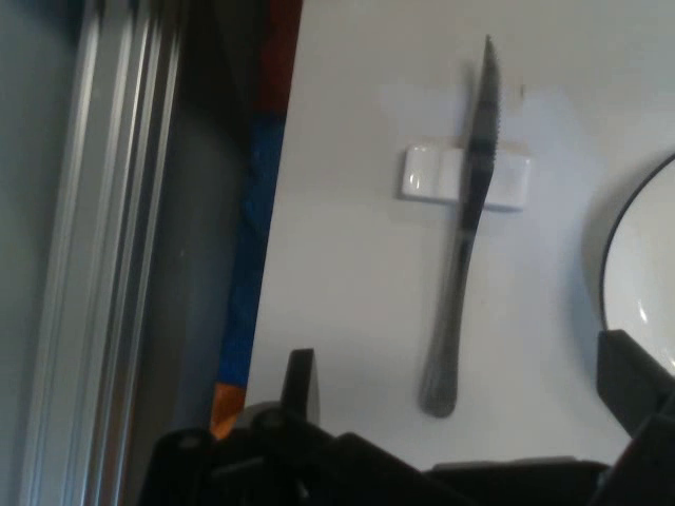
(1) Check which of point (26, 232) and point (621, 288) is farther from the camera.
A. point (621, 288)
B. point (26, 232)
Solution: B.
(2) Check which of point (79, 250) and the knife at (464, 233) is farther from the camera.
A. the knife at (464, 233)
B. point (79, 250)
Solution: B.
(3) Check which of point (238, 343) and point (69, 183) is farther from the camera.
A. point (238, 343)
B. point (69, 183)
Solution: A.
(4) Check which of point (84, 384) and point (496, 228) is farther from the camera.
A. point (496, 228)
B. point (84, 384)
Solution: B.
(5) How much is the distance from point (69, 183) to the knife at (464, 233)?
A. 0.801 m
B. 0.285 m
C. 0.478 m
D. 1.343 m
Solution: B.
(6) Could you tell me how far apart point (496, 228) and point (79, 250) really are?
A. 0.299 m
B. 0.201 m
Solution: A.
